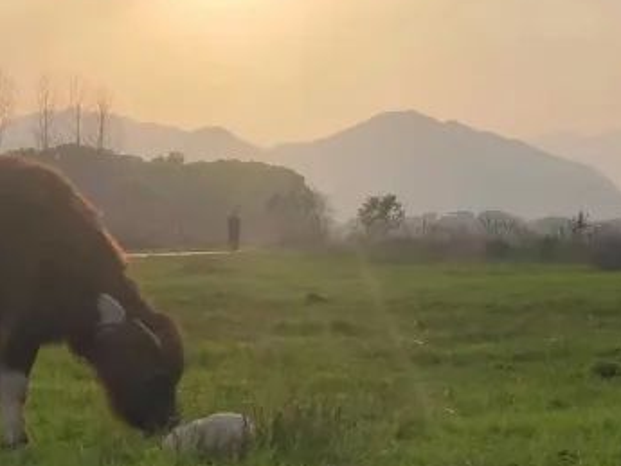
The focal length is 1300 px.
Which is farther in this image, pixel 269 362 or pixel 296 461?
pixel 269 362

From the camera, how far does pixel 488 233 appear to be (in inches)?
1935

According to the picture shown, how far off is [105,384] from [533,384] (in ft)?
18.5

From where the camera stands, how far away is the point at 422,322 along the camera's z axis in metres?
21.5

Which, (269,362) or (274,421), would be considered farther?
(269,362)

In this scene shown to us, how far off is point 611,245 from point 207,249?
1920cm

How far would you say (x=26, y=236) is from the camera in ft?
32.2

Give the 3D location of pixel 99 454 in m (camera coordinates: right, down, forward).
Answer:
(-1.41, 1.48, 8.81)

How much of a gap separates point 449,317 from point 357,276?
40.2ft

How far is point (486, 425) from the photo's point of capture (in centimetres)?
1074

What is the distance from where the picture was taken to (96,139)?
252ft

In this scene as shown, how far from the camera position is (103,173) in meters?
72.7

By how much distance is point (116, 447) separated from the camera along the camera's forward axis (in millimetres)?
9197

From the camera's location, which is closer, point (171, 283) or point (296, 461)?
point (296, 461)

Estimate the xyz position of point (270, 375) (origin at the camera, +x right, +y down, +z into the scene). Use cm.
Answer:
(-43, 153, 1410)

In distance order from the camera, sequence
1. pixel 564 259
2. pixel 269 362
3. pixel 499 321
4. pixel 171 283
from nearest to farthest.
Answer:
pixel 269 362 → pixel 499 321 → pixel 171 283 → pixel 564 259

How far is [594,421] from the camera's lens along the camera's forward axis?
10.7 m

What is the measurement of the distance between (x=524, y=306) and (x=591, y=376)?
30.7 feet

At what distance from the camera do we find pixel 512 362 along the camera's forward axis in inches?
635

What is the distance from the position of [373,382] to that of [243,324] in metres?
6.91

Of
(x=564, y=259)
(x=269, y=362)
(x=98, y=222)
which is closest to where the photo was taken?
(x=98, y=222)

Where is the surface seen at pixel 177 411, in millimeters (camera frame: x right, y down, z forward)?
(-1037, 1382, 10193)

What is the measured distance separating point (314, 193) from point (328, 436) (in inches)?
2757
